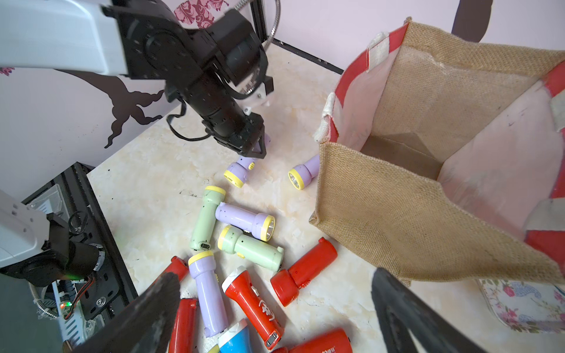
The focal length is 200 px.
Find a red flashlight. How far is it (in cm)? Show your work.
Pixel: (289, 280)
Edge pixels: (276, 293), (333, 246)
Apparent span = sqrt((333 - 276)^2 + (293 - 246)^2) = 74 px
Real span: about 12.0 cm
Distance from the camera = focal length * real span / apparent span = 200 * 12.0 / 74 = 32.4 cm
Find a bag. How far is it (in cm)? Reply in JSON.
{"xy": [438, 135], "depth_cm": 36.2}
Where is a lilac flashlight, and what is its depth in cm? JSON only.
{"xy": [236, 173], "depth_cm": 41.5}
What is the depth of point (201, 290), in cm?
33.7
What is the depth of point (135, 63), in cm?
20.6
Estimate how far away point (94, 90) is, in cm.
51.7
